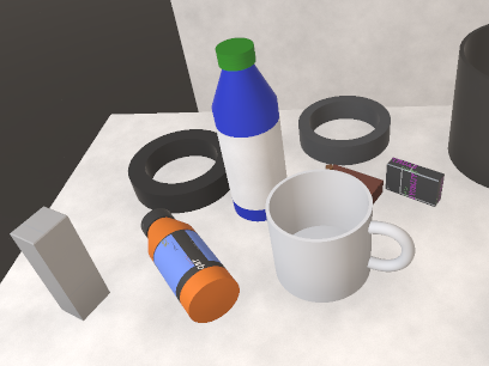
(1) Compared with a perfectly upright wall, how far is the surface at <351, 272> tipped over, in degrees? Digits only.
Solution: 0
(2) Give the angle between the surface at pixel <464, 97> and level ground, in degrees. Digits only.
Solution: 88
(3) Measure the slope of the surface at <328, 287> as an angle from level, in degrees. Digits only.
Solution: 90
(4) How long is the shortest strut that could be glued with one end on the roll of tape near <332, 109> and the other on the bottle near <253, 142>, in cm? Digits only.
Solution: 6
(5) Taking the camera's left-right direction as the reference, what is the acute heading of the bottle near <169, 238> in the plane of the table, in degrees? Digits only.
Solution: 59
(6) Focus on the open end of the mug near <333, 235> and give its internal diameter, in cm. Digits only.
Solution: 8
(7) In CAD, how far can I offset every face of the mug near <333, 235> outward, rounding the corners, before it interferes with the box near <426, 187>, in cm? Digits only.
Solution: 7
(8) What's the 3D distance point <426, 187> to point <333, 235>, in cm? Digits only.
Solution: 10
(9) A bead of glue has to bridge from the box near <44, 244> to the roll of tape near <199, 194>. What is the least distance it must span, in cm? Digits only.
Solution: 10
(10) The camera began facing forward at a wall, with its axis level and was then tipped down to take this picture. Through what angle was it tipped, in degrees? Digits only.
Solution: 39
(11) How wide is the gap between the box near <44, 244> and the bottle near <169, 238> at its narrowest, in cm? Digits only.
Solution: 4
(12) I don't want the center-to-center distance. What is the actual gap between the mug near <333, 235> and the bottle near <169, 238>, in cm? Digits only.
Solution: 4
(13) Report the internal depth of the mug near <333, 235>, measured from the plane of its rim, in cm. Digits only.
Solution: 6
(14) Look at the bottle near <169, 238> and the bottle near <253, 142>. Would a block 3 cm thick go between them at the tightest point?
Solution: yes
